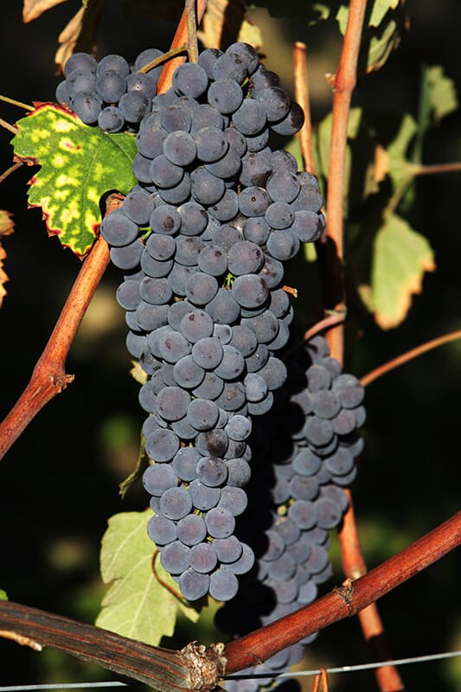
The true width of the green grape leaf at pixel (72, 170) is 6.7cm.
In the real world, the longest dimension of the bunch of nero d'avola grapes at pixel (212, 298) is about 24.2cm.
The true width of the brown vine branch at pixel (344, 599) is 1.4cm.
The scene depth at the brown vine branch at pixel (344, 599) is 58.7cm.
